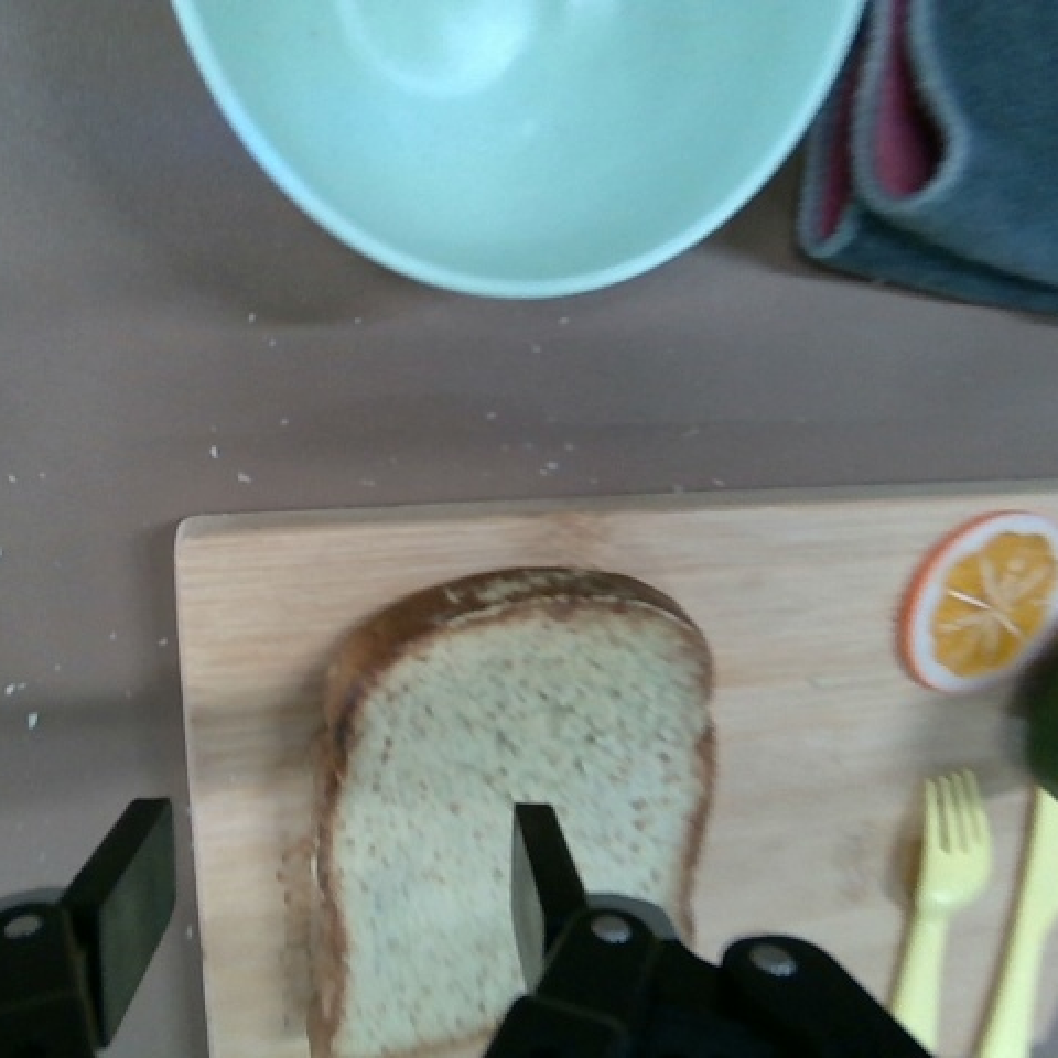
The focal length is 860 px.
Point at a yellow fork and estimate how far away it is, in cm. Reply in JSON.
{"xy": [955, 871], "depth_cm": 27.8}
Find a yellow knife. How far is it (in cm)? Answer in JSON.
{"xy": [1052, 843], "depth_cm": 29.7}
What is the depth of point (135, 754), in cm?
22.6
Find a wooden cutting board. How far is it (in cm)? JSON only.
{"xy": [792, 578], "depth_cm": 23.7}
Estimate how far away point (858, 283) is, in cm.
22.9
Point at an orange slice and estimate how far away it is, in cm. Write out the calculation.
Pixel: (988, 594)
Edges: (930, 686), (1038, 516)
Apparent size = sqrt((1038 - 930)^2 + (686 - 516)^2) = 201 px
Actual size ≈ 5.8 cm
Depth = focal length * actual size / apparent size = 860 * 5.8 / 201 = 24.8 cm
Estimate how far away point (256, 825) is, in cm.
22.4
